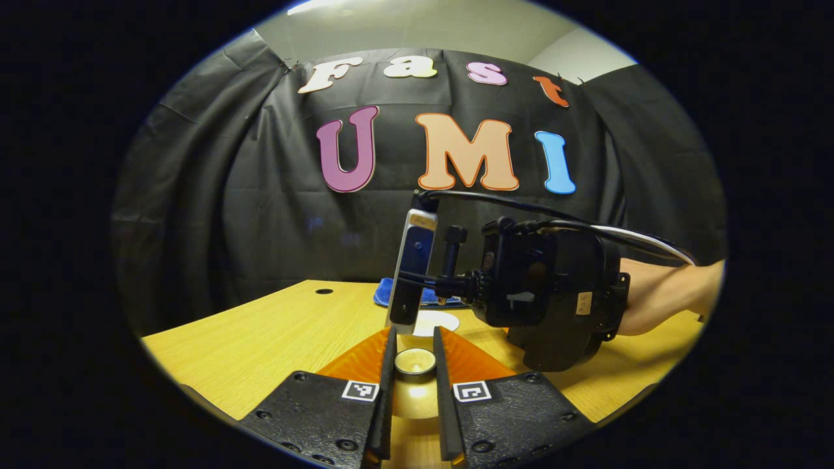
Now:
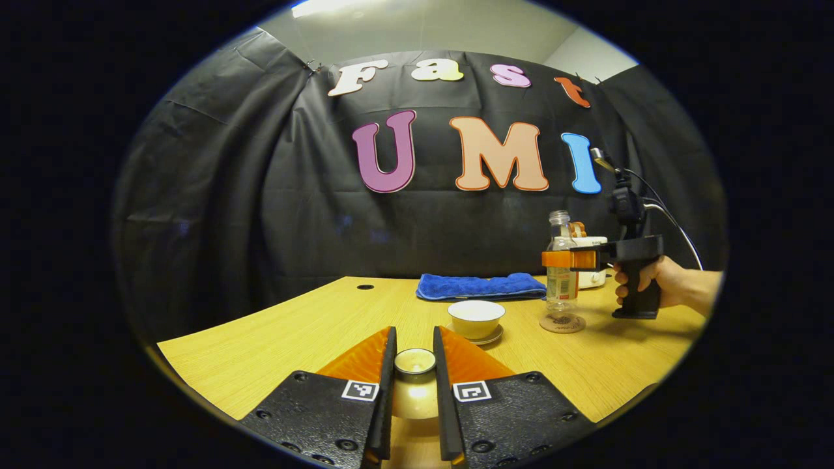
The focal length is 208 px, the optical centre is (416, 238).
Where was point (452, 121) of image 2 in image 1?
[418, 118]
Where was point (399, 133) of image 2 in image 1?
[360, 129]
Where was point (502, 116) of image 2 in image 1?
[472, 113]
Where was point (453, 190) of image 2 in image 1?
[415, 189]
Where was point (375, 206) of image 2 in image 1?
[336, 206]
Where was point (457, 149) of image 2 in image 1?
[422, 146]
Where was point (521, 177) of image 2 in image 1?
[489, 176]
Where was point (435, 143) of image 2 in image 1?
[400, 141]
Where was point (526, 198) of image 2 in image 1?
[494, 198]
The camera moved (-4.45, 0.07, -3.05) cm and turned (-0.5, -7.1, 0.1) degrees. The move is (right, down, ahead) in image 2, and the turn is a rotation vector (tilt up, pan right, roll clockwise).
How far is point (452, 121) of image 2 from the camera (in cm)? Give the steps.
In image 1: (418, 118)
Lens distortion: too large to triangulate
Depth ~ 61.4 cm
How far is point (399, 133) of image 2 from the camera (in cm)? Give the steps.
In image 1: (360, 129)
Lens distortion: too large to triangulate
Depth ~ 56.4 cm
